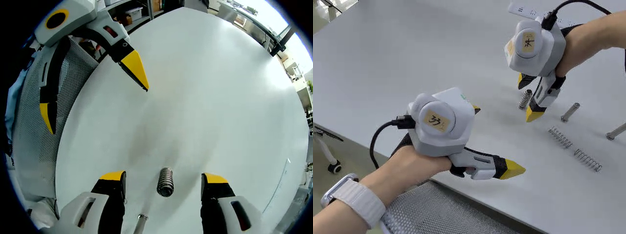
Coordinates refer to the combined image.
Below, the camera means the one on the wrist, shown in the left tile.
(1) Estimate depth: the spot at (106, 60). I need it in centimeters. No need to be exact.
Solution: It's about 17 centimetres away.
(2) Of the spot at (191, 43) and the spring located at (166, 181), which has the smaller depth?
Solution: The closer one is the spring located at (166, 181).
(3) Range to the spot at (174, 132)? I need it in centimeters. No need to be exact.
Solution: Its depth is about 14 centimetres.
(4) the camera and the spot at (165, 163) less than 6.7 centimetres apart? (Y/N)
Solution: N
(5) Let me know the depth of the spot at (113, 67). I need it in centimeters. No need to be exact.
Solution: 17 centimetres.
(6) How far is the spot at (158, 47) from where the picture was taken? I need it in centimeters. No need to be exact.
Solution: About 17 centimetres from the camera.
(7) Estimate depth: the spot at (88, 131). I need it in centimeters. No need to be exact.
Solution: Around 15 centimetres.
